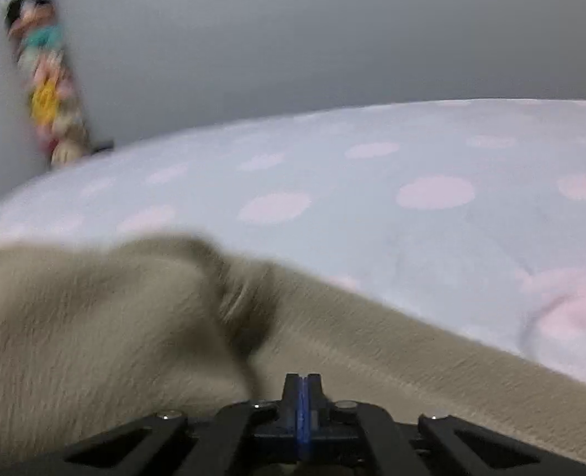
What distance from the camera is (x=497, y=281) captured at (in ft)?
0.760

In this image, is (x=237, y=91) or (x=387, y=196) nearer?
(x=387, y=196)

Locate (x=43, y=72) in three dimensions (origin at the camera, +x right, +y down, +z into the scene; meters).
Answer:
(-1.169, -0.823, 1.586)

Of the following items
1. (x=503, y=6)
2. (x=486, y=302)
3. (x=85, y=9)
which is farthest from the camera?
(x=85, y=9)

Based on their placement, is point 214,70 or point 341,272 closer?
point 341,272

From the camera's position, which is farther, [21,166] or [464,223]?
[21,166]

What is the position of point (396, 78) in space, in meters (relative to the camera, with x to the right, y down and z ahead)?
(0.362, -0.577, 1.365)

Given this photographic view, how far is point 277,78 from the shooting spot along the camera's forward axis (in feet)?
4.905

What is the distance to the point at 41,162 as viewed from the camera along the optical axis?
177.9cm

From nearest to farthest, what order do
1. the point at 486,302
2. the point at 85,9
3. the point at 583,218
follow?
the point at 486,302
the point at 583,218
the point at 85,9

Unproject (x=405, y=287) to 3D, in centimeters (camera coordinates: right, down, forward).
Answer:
(7.0, 3.0, 24.7)

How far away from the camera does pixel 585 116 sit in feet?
1.801

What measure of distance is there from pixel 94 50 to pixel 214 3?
645 millimetres

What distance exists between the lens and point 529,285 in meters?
0.221

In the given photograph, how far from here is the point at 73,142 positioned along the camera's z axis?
178.3cm

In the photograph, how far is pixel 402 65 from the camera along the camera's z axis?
52.60 inches

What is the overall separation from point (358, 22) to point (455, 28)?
33.7cm

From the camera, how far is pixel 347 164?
1.569 ft

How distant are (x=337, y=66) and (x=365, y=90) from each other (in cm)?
13.6

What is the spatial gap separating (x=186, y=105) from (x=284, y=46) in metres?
0.490

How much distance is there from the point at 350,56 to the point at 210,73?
56.7cm

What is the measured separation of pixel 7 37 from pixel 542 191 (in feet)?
7.446

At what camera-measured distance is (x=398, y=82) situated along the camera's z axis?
1370mm
